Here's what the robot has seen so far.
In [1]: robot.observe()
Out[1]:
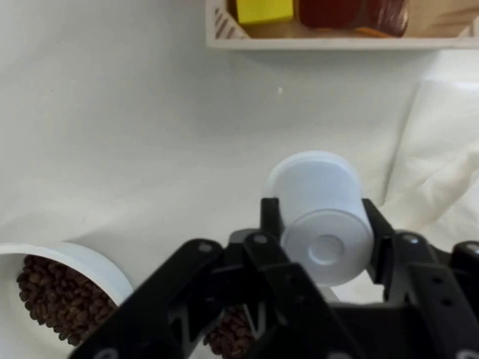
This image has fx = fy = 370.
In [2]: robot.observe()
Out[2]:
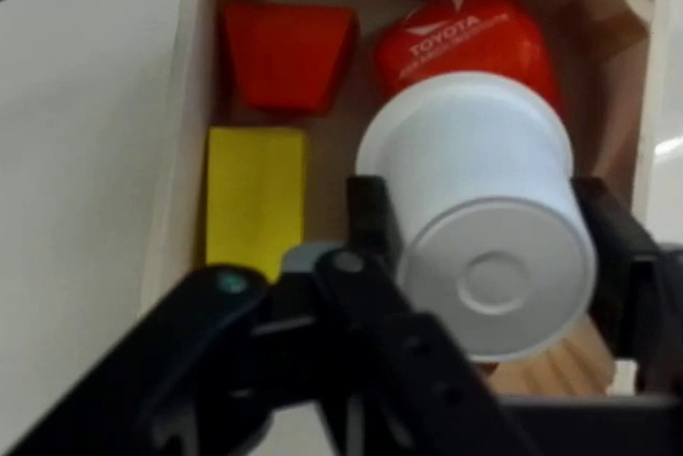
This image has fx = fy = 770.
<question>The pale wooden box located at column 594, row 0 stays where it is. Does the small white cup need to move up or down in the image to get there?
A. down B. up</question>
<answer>B. up</answer>
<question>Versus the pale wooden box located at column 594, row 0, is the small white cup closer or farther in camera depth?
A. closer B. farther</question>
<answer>A. closer</answer>
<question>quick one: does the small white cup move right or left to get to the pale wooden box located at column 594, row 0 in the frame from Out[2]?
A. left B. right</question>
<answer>B. right</answer>
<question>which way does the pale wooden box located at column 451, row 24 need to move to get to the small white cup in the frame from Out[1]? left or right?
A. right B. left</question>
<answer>B. left</answer>
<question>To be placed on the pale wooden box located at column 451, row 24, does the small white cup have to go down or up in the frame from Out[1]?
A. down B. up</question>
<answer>B. up</answer>
